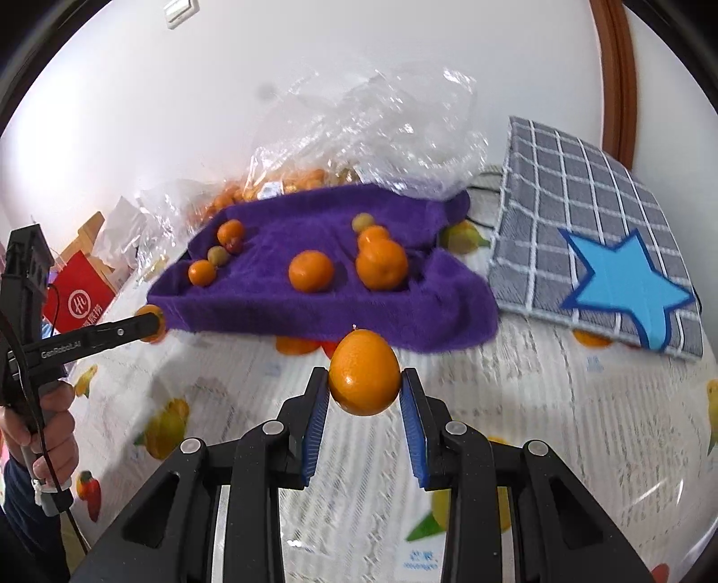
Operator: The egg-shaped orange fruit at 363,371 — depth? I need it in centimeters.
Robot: It's about 11.0 cm away.
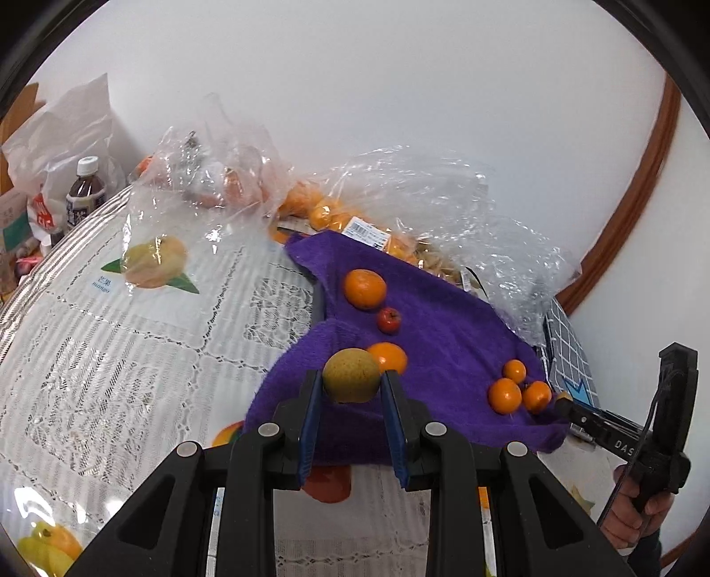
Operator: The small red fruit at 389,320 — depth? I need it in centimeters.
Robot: It's about 24.4 cm away.
